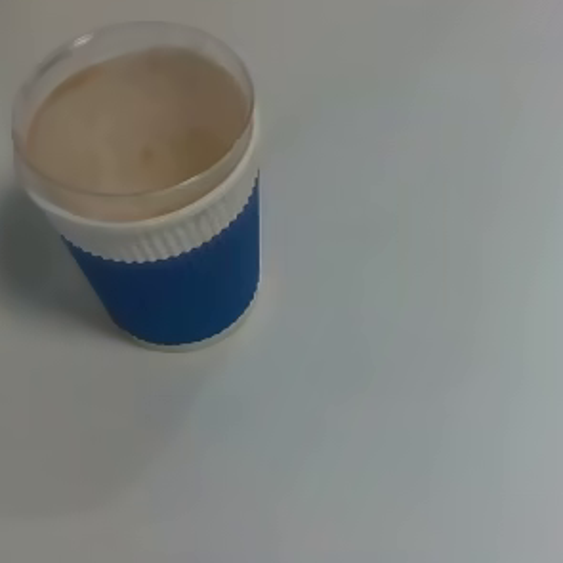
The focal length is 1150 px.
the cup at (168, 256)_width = 6.8 centimeters
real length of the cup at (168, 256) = 10.6 centimeters
